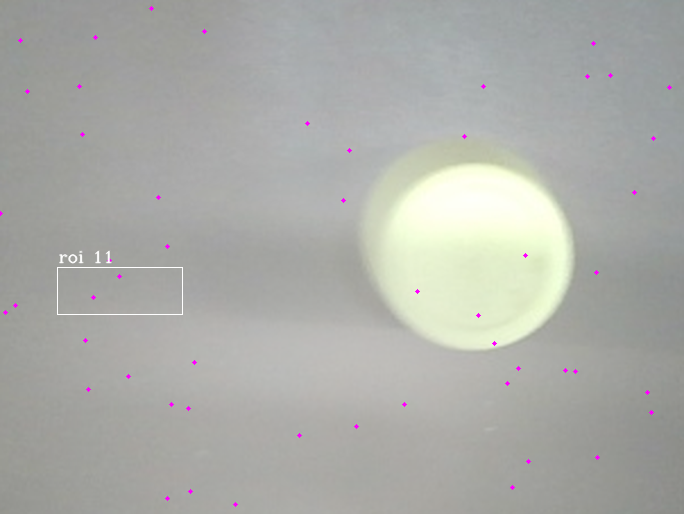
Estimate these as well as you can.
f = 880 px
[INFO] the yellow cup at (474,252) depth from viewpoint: 0.260 m
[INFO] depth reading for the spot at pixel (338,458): 0.357 m
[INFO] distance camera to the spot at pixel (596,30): 0.331 m
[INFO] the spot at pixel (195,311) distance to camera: 0.354 m
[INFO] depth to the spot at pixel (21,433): 0.365 m
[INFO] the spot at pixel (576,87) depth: 0.334 m
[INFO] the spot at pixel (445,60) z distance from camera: 0.336 m
